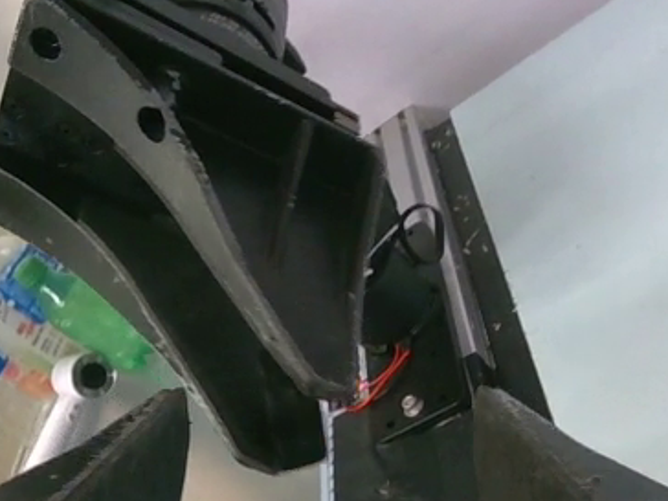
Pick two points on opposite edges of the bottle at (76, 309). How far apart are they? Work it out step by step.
Physical size ≈ 16.5 cm
Edge pixels: (18, 263), (144, 364)
Size in the image = sqrt((144 - 18)^2 + (364 - 263)^2) = 161 px
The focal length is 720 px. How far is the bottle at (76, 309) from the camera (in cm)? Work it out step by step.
Depth = focal length * physical size / size in the image = 720 * 16.5 / 161 = 73.8 cm
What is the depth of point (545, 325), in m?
0.45
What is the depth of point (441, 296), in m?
0.51
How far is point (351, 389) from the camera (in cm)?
16.2
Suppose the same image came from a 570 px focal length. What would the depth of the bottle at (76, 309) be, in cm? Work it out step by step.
Depth = focal length * physical size / size in the image = 570 * 16.5 / 161 = 58.4 cm
